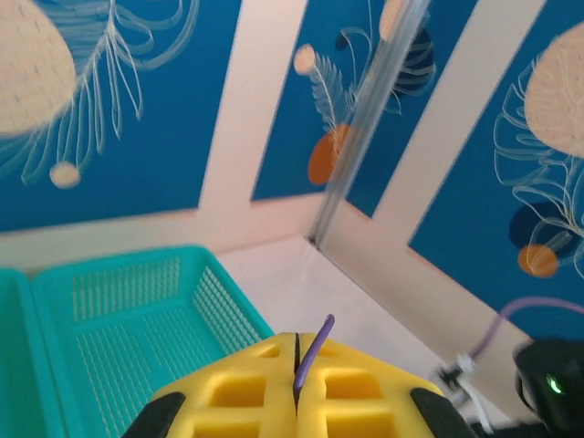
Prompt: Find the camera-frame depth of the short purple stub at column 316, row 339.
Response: 0.084 metres

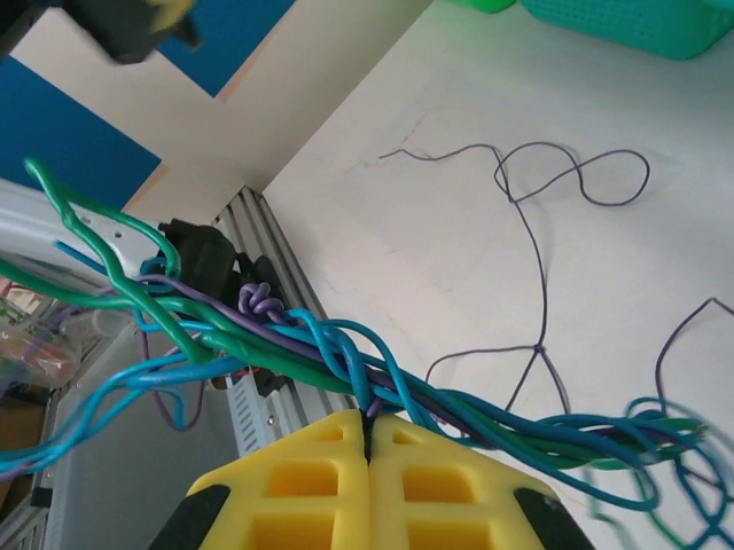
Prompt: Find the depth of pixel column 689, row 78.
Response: 0.330 metres

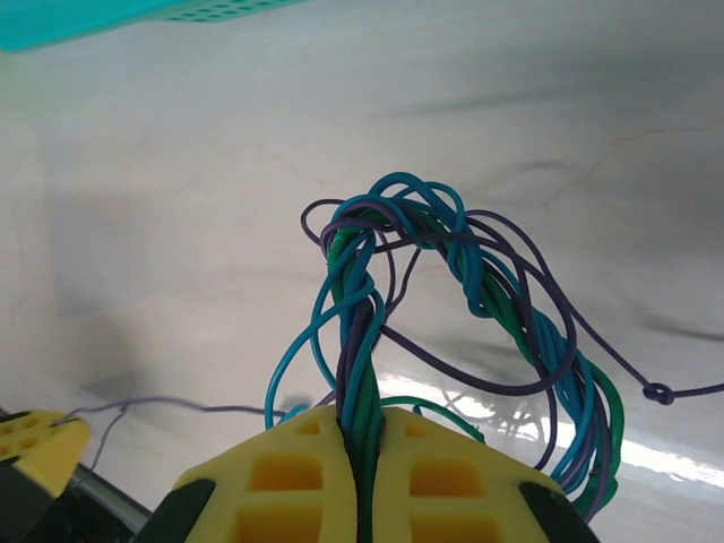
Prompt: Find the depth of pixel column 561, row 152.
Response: 0.149 metres

